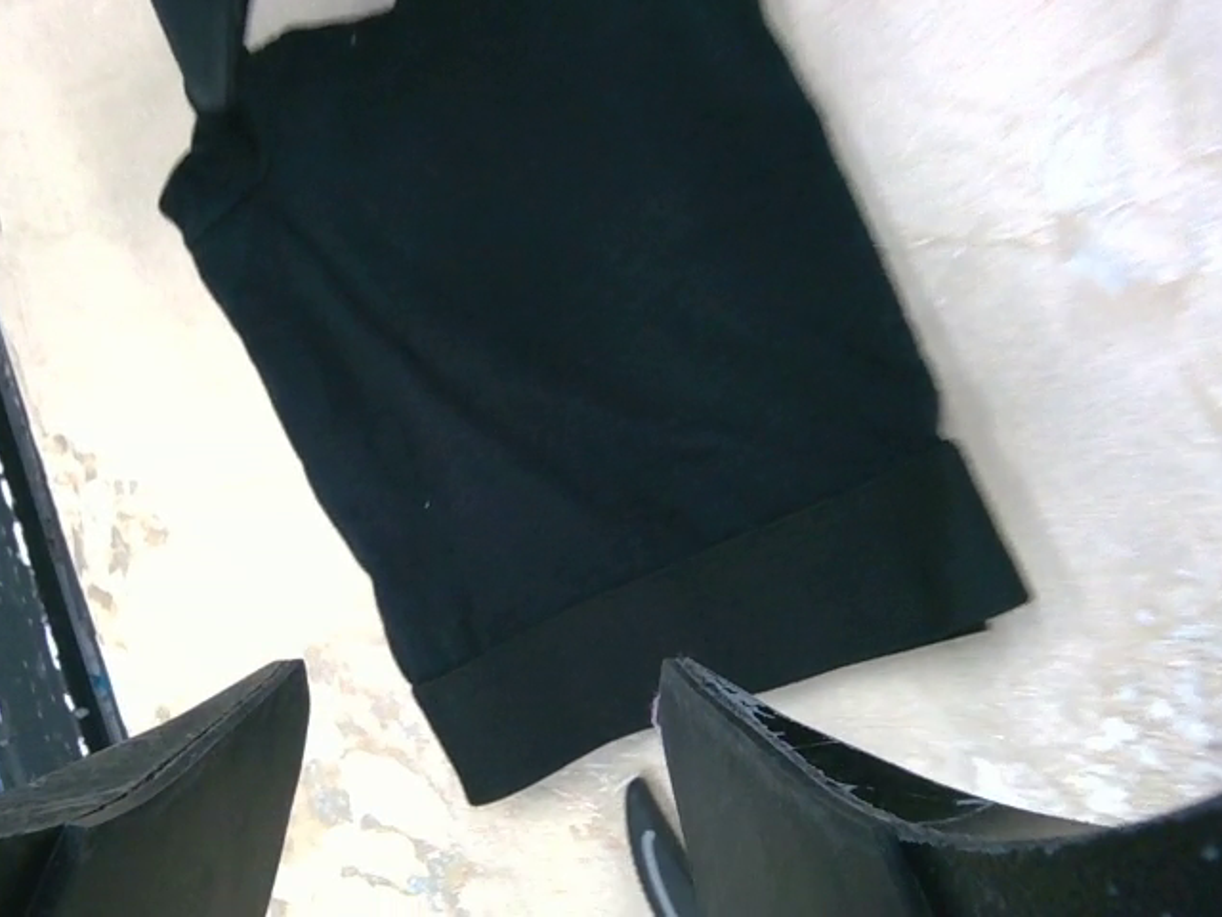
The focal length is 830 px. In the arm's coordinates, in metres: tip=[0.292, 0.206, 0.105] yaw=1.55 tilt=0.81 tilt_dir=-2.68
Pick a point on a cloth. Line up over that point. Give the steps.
Cloth: at (506, 201)
Going straight down, the gripper lands at: (623, 585)
Error right in the image: about -0.035 m
Error up in the image: about 0.109 m
Image right, in the arm's axes = (cos(yaw), sin(yaw)) = (cos(1.55), sin(1.55)) = (0.021, 1.000)
Image up, in the arm's axes = (-sin(yaw), cos(yaw)) = (-1.000, 0.021)
Move = error right * image right + error up * image up = -0.035 * (0.021, 1.000) + 0.109 * (-1.000, 0.021) = (-0.110, -0.033) m
Goal = tip + move = (0.292, 0.206) + (-0.110, -0.033) = (0.182, 0.173) m
Distance to move = sqrt((-0.110)^2 + (-0.033)^2) = 0.115 m
Lined up to begin with (within 0.02 m)? 0.115 >= 0.02, so no
